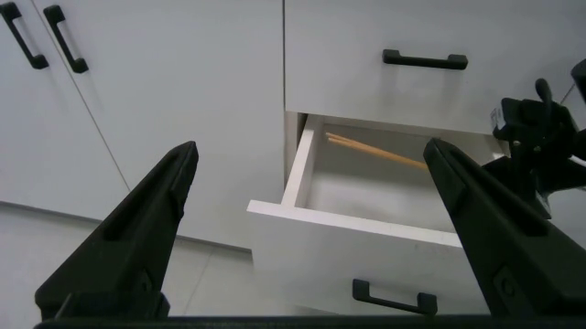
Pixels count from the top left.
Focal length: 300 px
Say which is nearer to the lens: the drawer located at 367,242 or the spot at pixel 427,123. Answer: The drawer located at 367,242 sits closer.
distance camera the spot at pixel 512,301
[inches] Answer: 3.1 in, roughly.
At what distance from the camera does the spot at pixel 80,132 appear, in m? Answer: The depth is 0.605 m.
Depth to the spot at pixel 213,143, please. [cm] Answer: Close to 55.2 cm.
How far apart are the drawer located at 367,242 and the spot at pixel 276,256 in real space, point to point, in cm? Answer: Just about 12.3 cm.
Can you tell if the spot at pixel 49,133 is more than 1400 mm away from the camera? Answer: no
